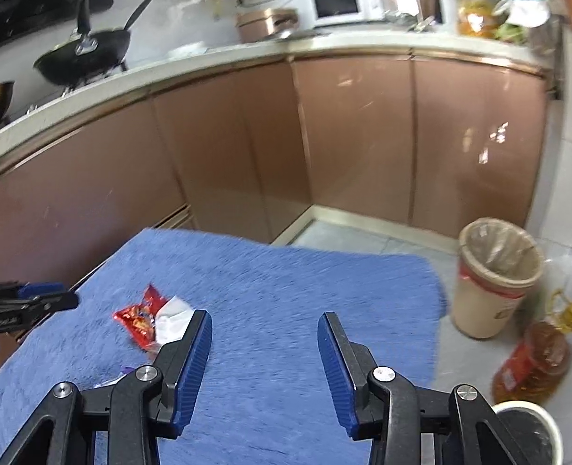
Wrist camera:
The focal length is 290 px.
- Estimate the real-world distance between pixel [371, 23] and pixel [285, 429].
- 155.7 centimeters
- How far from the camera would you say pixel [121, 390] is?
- 5.9 centimeters
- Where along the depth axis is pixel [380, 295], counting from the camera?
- 35.0 centimeters
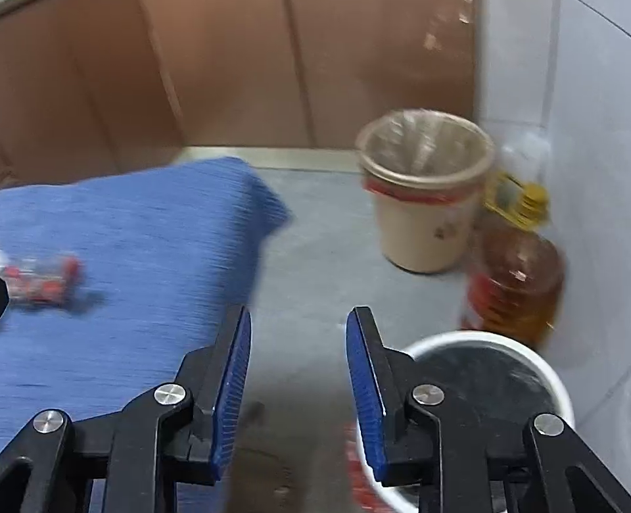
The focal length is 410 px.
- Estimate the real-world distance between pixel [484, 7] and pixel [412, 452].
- 81.1 centimeters
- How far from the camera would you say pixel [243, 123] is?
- 117.1 centimeters
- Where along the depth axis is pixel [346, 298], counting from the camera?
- 88.5 centimeters
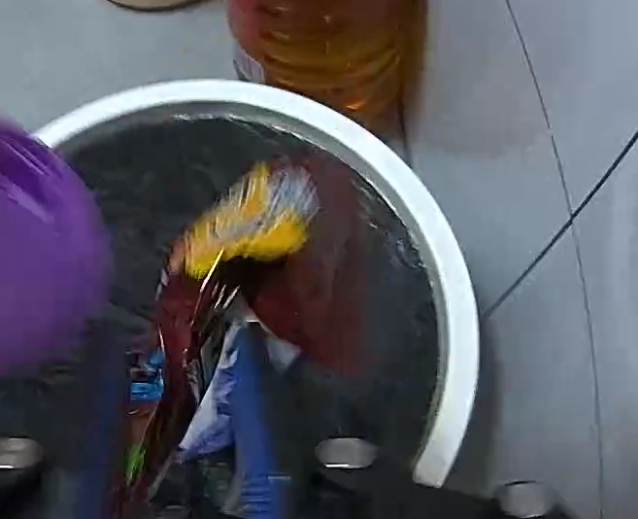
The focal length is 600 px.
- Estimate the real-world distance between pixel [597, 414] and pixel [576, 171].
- 8.8 centimeters
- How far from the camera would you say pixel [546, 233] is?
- 24.6 centimeters
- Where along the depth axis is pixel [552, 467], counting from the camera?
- 23.2 centimeters
